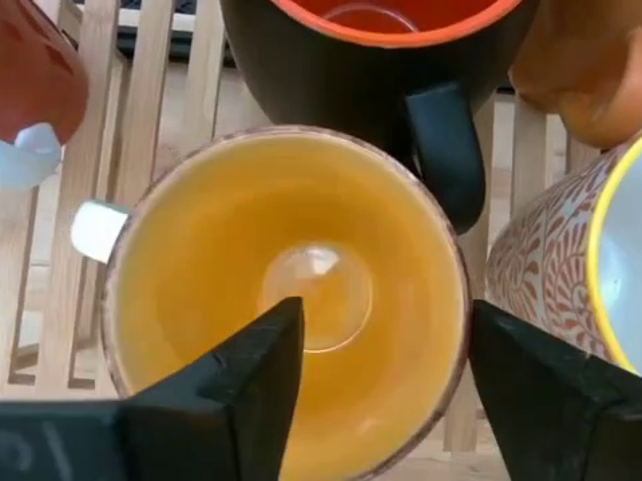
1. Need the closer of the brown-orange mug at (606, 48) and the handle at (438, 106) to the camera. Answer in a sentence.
Looking at the brown-orange mug at (606, 48) and the handle at (438, 106), the camera sits closer to the handle.
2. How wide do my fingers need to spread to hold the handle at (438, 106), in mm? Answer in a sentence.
The physical width of the handle at (438, 106) comes out to 17 mm.
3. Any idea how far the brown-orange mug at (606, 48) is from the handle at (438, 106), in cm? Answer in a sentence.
The actual distance between the brown-orange mug at (606, 48) and the handle at (438, 106) is close to 8 cm.
